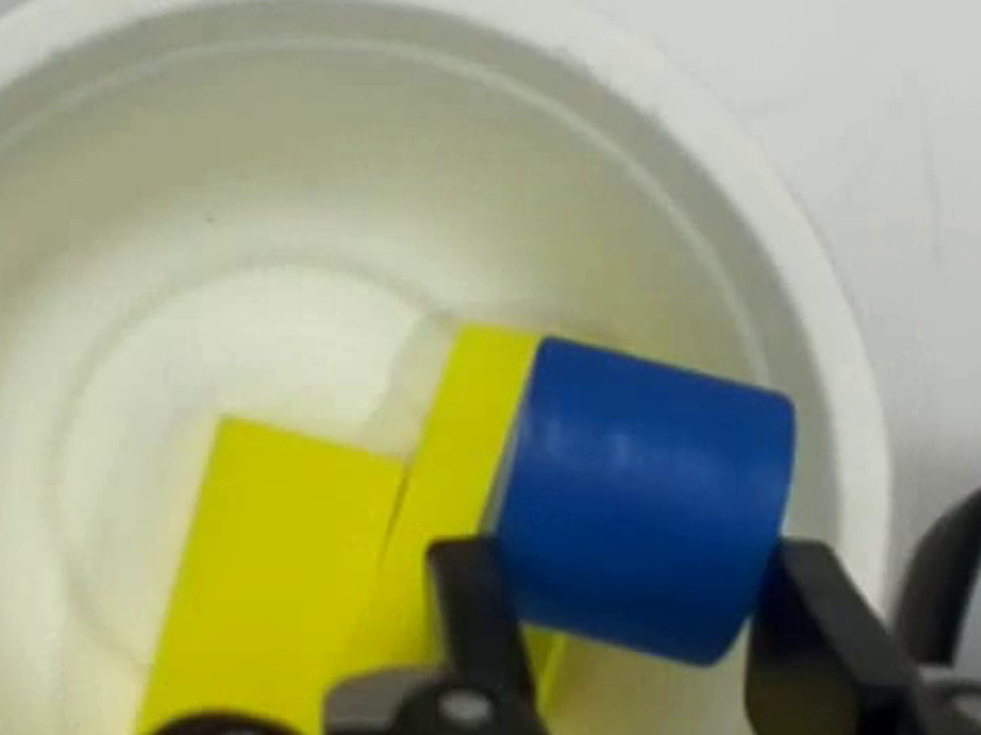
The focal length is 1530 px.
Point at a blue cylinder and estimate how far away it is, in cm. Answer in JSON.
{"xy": [644, 461], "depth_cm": 16.7}
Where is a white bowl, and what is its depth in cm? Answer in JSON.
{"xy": [284, 153], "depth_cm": 23.1}
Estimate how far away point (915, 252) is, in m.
0.258
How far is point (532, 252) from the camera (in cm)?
23.0
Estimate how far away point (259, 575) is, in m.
0.235
